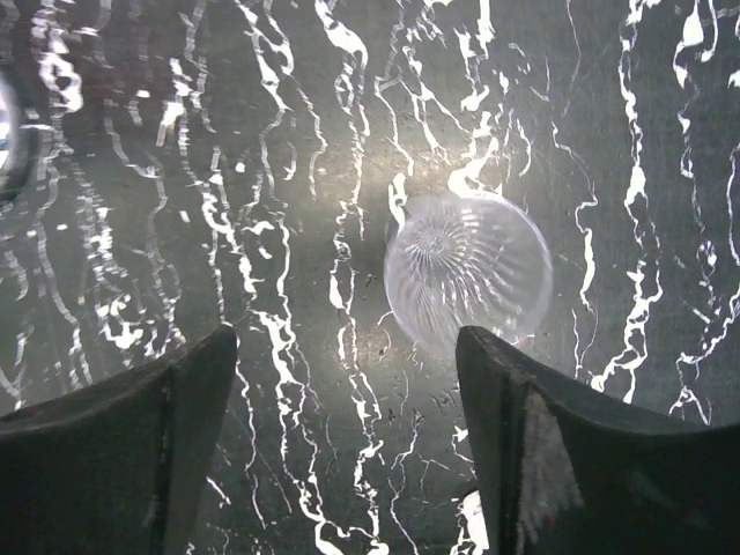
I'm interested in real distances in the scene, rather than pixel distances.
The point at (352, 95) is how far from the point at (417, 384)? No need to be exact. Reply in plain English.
Around 23 centimeters, point to point.
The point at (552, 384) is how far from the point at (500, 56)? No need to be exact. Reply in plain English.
Around 30 centimeters, point to point.
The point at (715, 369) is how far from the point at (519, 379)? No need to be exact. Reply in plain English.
Around 36 centimeters, point to point.
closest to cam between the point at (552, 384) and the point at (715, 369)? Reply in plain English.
Going with the point at (552, 384).
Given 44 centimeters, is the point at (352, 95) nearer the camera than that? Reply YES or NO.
YES
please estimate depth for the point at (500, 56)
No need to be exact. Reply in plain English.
Roughly 32 centimeters from the viewpoint.
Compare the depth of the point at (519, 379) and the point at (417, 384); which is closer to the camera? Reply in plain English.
The point at (519, 379) is closest.
